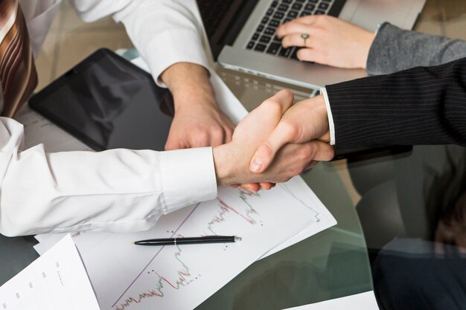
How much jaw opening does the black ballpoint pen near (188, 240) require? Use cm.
0.9 cm
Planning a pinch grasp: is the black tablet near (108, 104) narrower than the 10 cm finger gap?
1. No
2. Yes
1.
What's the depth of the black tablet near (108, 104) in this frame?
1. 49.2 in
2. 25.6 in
1.
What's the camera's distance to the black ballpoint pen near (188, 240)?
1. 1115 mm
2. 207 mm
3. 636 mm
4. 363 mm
1.
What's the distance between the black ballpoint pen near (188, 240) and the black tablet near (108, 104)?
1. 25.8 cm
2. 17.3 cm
1.
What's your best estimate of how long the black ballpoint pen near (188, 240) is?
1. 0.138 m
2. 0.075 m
1.
